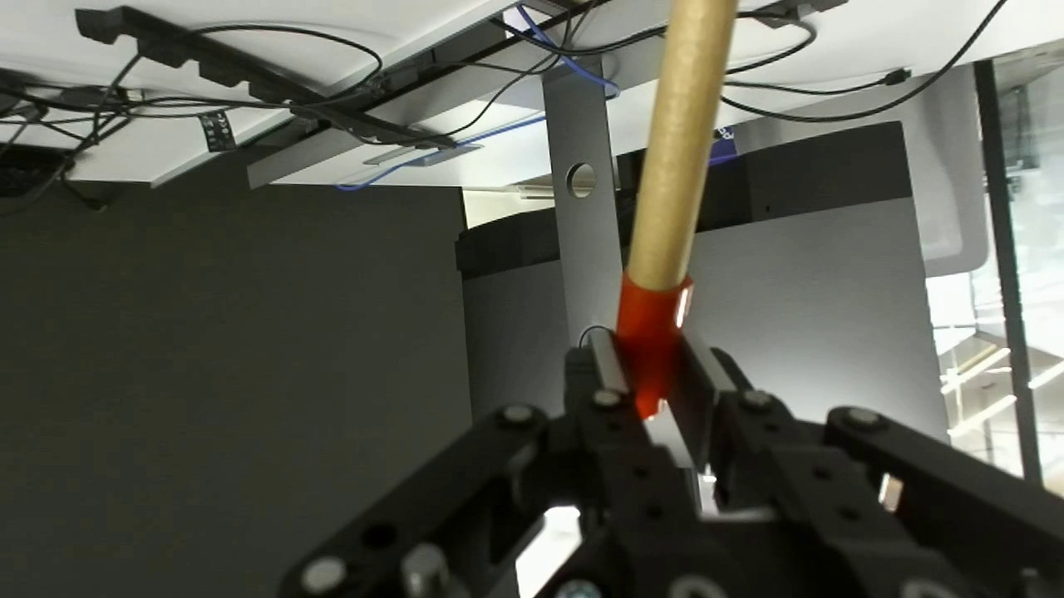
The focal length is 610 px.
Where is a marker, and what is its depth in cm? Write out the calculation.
Location: (657, 311)
Edge pixels: (639, 200), (698, 210)
Span in pixels = sqrt((698 - 639)^2 + (210 - 200)^2) = 60 px
True span: about 1.4 cm
Depth = focal length * true span / span in pixels = 610 * 1.4 / 60 = 14.2 cm
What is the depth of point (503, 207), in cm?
185.7
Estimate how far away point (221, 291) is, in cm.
111.0
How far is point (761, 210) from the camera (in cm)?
67.3
